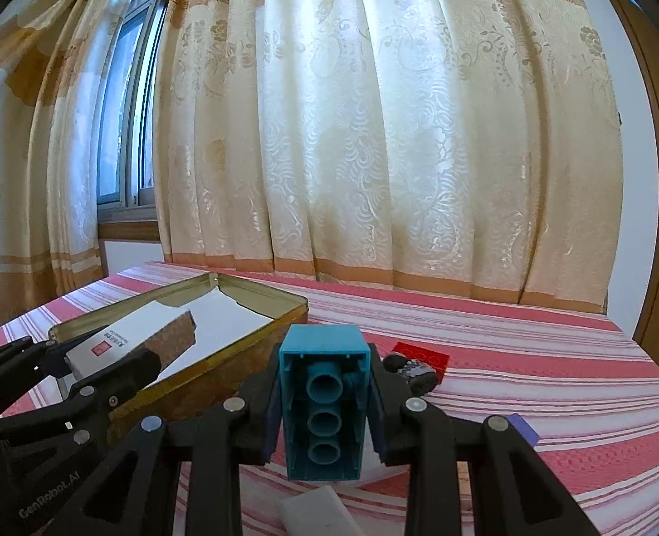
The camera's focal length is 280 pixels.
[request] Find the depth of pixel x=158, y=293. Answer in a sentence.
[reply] From the viewpoint of this photo, pixel x=158, y=293 is 13.5 inches away.
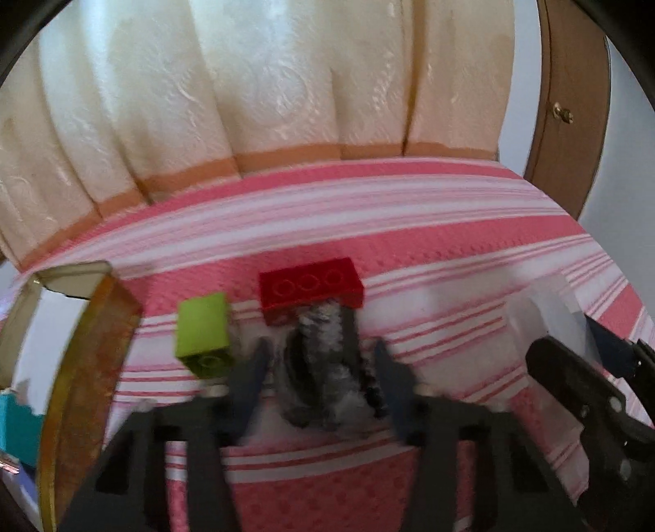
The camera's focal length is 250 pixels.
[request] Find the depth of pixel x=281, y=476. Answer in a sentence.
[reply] From the viewpoint of this photo, pixel x=281, y=476 is 3.7 inches away.
